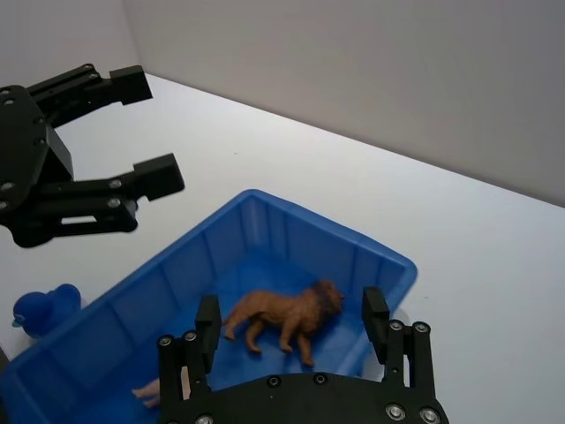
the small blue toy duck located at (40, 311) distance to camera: 30 centimeters
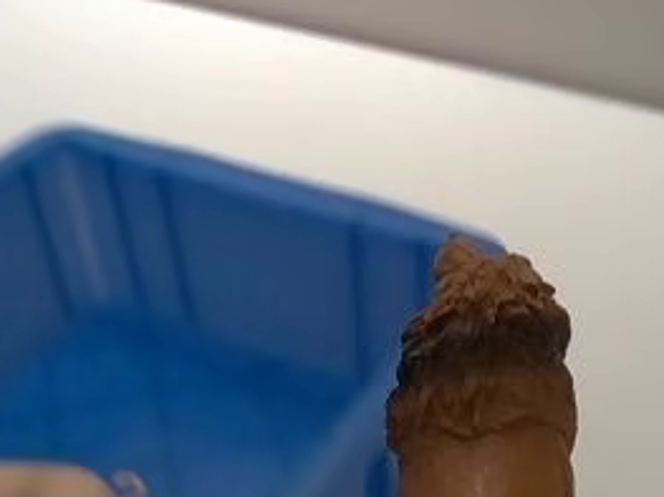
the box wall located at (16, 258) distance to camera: 36 centimeters
